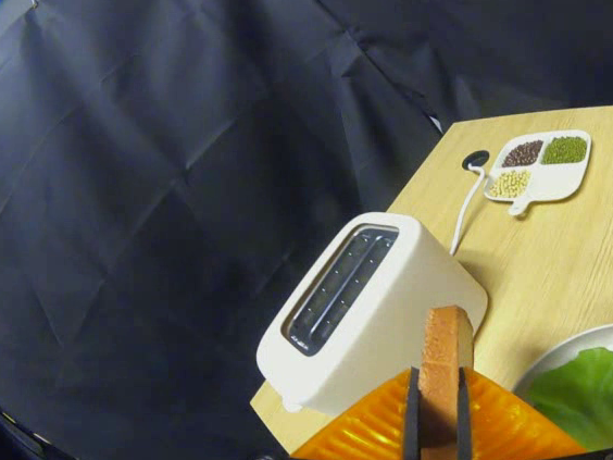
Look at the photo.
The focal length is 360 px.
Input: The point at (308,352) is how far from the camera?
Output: ~27.5 centimetres
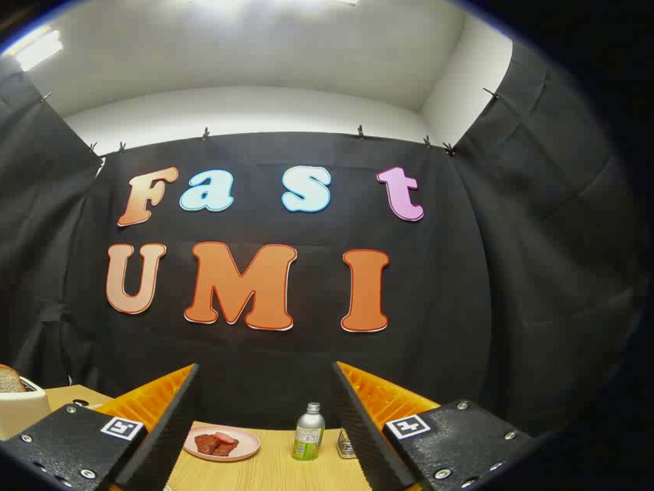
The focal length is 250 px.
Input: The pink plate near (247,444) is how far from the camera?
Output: ~40.1 centimetres
